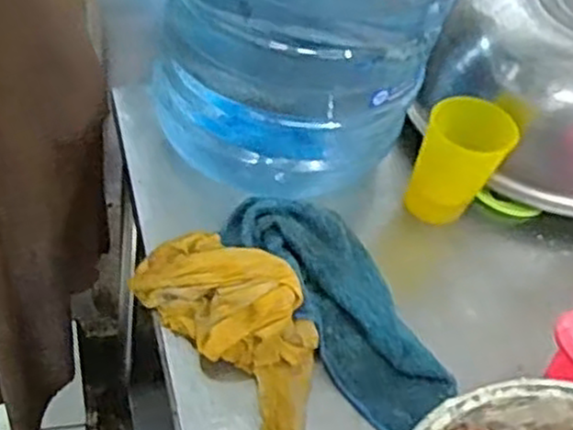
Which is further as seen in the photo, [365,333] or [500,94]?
[500,94]

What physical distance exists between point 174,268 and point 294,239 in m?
0.116

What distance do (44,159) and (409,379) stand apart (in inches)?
17.19

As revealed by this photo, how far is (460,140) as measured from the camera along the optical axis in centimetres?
73.4

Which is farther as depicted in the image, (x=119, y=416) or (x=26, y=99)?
(x=119, y=416)

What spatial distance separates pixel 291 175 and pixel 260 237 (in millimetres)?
94

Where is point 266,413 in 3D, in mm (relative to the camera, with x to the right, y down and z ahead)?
(-18, 168, 622)

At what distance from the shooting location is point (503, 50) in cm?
79.0

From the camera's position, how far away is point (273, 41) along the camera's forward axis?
0.687m

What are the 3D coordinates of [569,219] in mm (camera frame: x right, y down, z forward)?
(280, 6, 832)

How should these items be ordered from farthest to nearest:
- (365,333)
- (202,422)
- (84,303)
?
1. (84,303)
2. (365,333)
3. (202,422)

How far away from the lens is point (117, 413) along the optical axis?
1398 millimetres

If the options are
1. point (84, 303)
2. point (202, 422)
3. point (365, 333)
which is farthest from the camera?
point (84, 303)

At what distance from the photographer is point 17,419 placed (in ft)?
2.976

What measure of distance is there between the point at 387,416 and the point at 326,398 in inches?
2.04

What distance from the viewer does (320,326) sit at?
26.62 inches

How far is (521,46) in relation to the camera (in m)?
0.786

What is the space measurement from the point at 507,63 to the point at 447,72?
2.59 inches

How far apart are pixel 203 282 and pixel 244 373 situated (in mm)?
88

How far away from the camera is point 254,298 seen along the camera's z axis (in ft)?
2.013

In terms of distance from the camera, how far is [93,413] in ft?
4.477

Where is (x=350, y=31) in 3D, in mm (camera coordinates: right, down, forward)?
(52, -163, 686)
